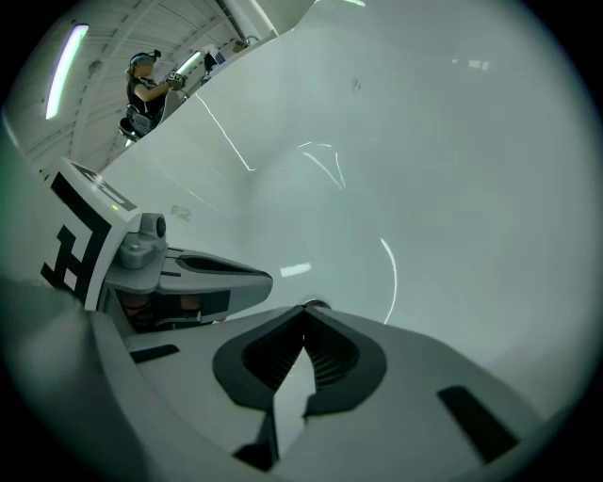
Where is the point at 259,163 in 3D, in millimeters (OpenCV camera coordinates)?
(-187, -337, 573)

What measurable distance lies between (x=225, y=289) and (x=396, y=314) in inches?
8.48

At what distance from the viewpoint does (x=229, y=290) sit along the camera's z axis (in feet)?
0.312

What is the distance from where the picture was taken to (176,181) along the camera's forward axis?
335 mm

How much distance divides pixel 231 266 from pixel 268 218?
303 millimetres

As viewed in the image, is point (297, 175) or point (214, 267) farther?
point (297, 175)

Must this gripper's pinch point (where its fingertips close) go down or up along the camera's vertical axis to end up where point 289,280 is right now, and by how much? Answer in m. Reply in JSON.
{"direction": "down", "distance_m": 0.037}

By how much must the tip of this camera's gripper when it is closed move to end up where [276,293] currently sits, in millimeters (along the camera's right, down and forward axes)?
(-50, 69, 199)

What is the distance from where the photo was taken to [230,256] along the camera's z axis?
0.390m

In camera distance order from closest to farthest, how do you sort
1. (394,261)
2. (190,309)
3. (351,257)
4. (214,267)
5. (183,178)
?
1. (190,309)
2. (214,267)
3. (394,261)
4. (351,257)
5. (183,178)

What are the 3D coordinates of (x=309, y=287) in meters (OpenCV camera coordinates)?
(0.015, 0.095, 0.270)

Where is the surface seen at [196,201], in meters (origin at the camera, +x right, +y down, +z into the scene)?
(-0.331, -0.117, 0.379)

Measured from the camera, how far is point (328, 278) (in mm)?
256

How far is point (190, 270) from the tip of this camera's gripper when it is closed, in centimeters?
8.5

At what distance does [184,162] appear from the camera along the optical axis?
373 mm

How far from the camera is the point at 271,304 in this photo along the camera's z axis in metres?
0.297

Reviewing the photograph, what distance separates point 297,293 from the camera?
27.9 centimetres

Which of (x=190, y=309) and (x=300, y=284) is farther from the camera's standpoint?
(x=300, y=284)

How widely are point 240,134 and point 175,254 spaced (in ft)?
2.183

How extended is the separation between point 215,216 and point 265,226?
0.177m

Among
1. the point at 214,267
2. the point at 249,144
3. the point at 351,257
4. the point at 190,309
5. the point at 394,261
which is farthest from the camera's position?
the point at 249,144

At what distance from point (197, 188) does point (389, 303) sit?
58.5 centimetres

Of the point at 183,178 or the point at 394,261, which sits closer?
the point at 394,261

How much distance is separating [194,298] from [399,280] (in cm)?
23.7

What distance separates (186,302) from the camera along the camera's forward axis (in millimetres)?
73

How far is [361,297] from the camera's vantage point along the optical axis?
0.209 metres

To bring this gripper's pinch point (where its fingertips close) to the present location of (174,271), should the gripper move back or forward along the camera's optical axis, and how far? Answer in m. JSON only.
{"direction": "back", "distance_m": 0.026}
